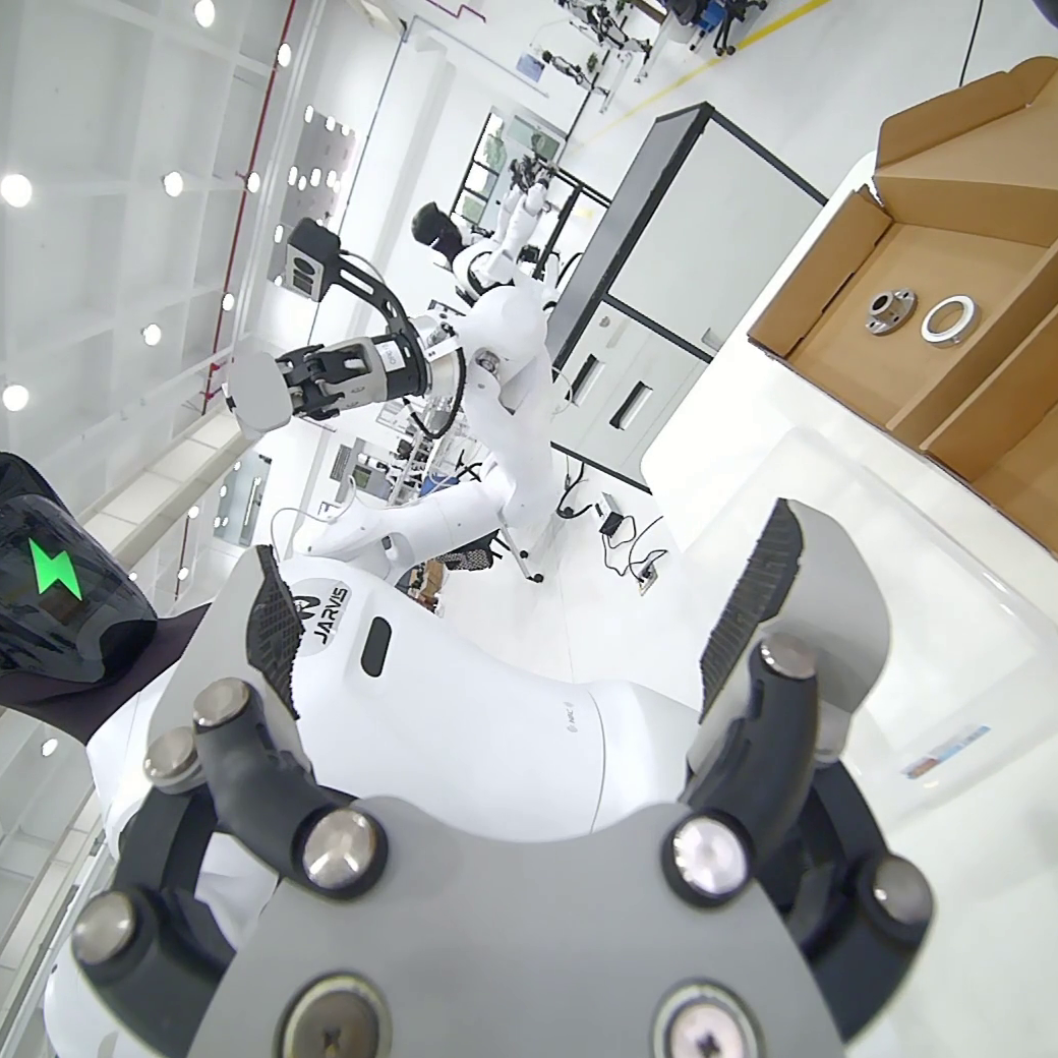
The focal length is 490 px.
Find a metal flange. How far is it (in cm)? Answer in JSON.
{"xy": [888, 309], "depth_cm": 51.9}
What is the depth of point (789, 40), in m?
2.659
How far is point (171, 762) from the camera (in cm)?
7.2
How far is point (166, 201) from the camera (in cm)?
361.4
